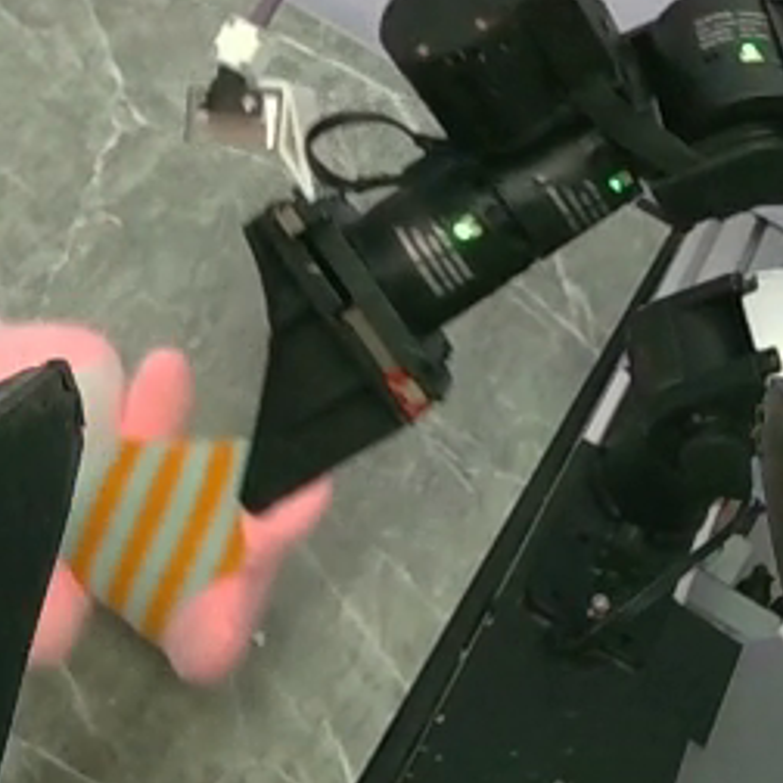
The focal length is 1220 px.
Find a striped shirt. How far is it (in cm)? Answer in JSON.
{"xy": [153, 535], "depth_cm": 48.2}
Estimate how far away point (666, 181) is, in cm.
43.2
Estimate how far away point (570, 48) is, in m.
0.411
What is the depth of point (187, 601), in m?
0.480
